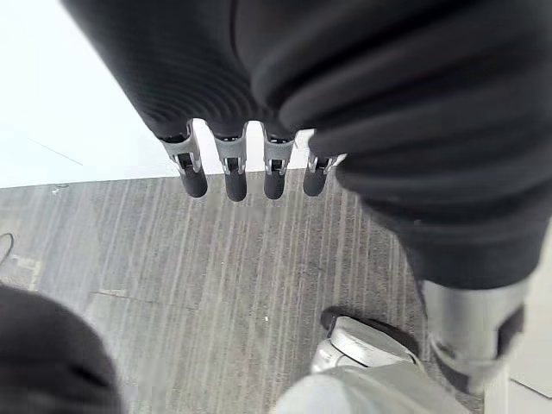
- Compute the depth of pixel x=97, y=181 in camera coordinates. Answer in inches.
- 39.2in
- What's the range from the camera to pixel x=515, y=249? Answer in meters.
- 0.068m
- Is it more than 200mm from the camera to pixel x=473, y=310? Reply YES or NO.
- NO
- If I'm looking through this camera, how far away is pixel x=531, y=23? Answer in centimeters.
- 4.1cm
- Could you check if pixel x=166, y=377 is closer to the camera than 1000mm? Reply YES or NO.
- YES
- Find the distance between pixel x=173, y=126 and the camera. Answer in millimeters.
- 99mm
